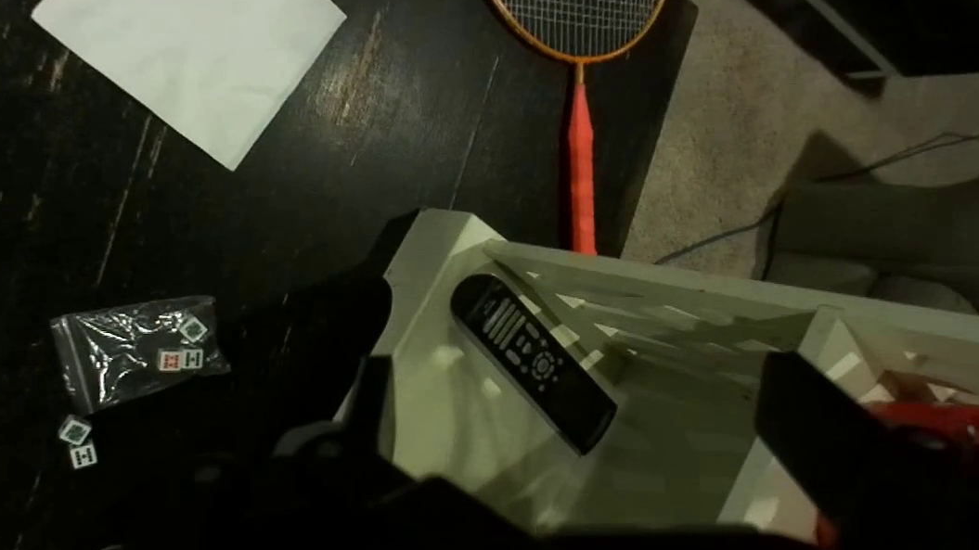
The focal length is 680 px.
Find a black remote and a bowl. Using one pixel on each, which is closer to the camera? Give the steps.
Black remote: at (536, 364), depth ≈ 61.2 cm
Bowl: at (967, 419), depth ≈ 33.7 cm
Depths: 33.7 < 61.2
Closer to the camera: bowl
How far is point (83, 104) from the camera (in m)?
0.492
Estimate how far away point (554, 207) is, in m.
0.744
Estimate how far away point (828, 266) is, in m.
1.481
